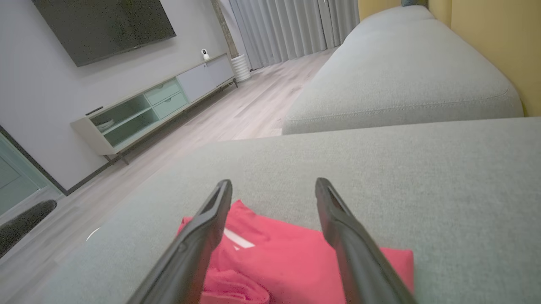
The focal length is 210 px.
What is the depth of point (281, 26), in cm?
345.5
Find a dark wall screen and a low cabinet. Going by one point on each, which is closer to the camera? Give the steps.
Dark wall screen: at (105, 25), depth ~ 194.0 cm
Low cabinet: at (160, 105), depth ~ 216.0 cm
Comparison: 194.0 < 216.0
Closer to the camera: dark wall screen
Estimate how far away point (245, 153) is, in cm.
45.3
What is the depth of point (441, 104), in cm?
44.5
